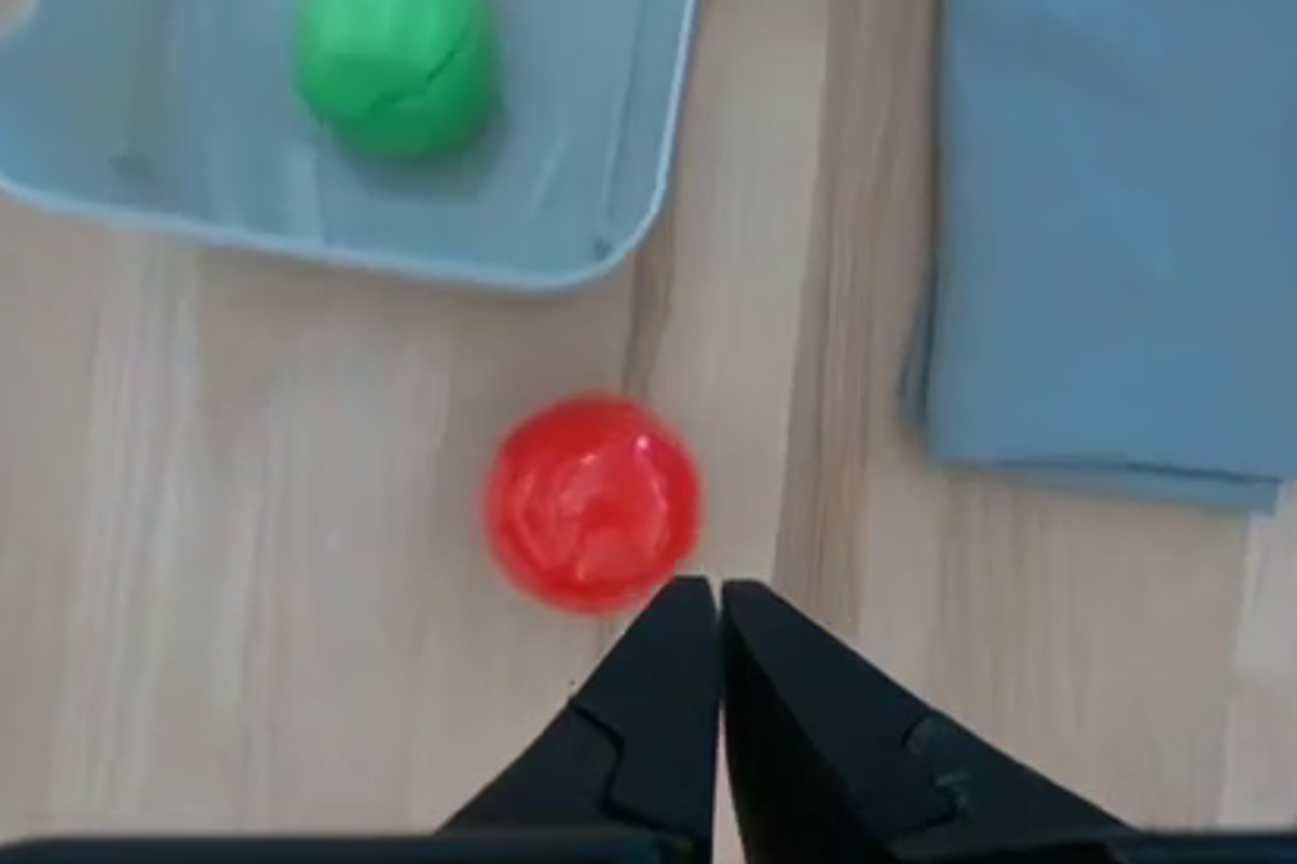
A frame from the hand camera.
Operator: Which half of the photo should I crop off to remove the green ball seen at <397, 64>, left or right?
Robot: Left
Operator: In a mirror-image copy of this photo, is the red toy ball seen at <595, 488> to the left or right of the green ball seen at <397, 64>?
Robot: Left
